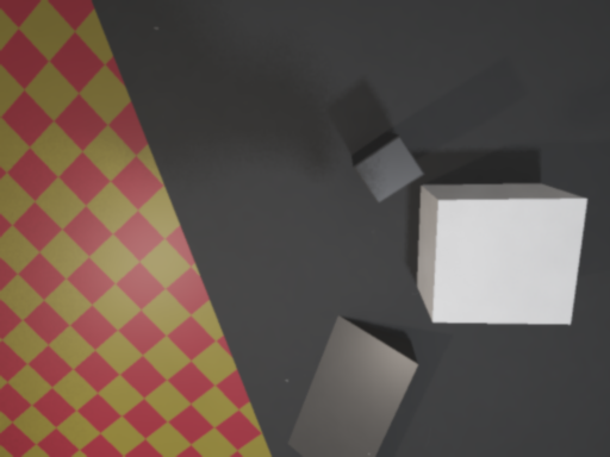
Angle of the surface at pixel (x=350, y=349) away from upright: 61°
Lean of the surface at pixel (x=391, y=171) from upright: 90°
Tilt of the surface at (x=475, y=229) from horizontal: 0°
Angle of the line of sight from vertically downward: 15°
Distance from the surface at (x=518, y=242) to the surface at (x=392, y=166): 3 inches
